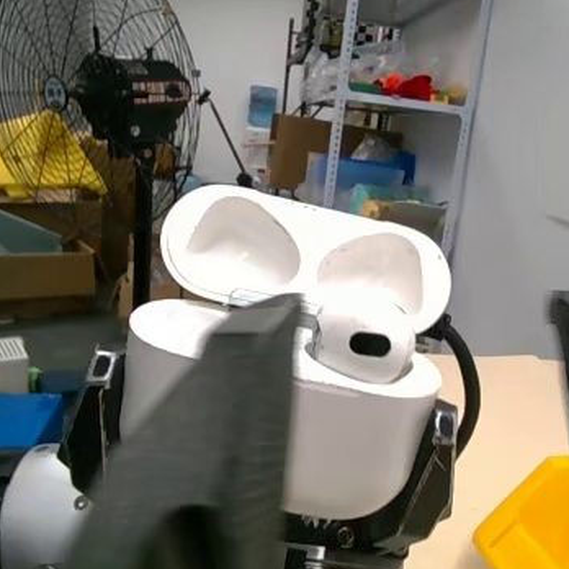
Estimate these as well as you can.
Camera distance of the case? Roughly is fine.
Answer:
about 6 inches
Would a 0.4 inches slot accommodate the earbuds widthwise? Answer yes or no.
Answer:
no
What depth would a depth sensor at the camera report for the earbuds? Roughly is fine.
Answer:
about 6 inches
